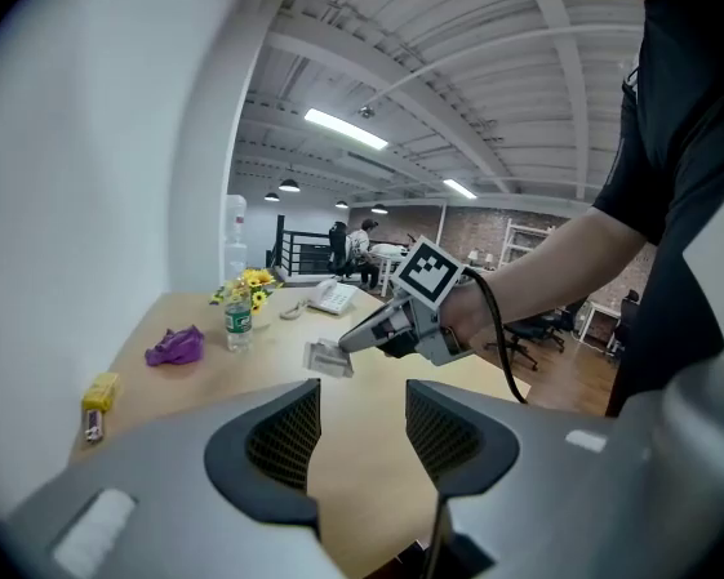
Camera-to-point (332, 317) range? About 28.7 inches
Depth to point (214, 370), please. About 14.0 inches
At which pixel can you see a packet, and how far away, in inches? (329, 359), 10.2 inches
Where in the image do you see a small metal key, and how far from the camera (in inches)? Not visible
